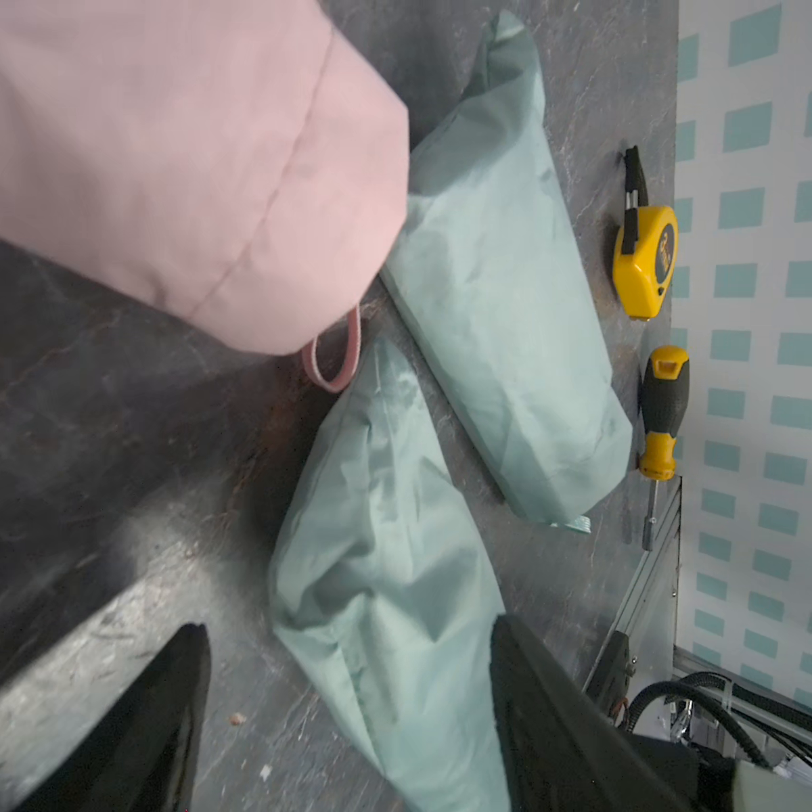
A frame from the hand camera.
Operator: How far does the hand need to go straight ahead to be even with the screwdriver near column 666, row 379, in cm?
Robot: 26.2 cm
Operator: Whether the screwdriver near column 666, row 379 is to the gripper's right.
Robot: Yes
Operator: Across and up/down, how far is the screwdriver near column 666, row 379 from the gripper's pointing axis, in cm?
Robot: Right by 25.3 cm, down by 6.4 cm
